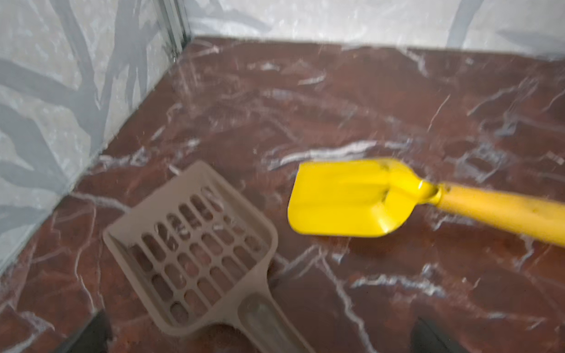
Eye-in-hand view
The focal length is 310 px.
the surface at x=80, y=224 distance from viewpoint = 24 cm
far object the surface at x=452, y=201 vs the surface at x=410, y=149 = the surface at x=410, y=149
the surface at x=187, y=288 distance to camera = 21 cm
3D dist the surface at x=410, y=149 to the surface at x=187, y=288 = 21 cm
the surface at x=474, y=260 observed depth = 22 cm
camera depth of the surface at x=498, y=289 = 20 cm
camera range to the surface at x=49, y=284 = 21 cm
